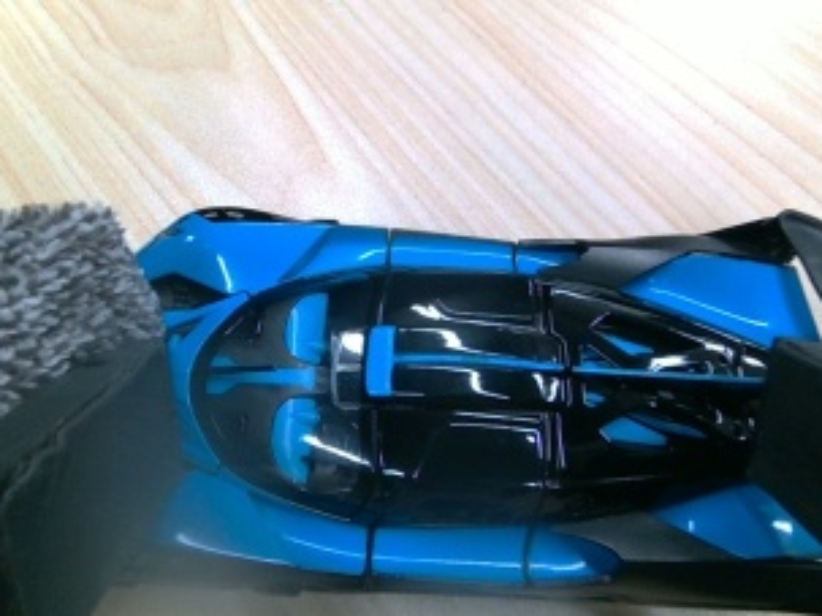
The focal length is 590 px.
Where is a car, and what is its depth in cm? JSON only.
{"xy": [467, 400], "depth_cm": 8.9}
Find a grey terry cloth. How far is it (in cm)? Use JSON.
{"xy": [23, 294], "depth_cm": 7.0}
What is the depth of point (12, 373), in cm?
6.9
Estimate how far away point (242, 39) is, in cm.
17.0
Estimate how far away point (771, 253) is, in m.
0.106
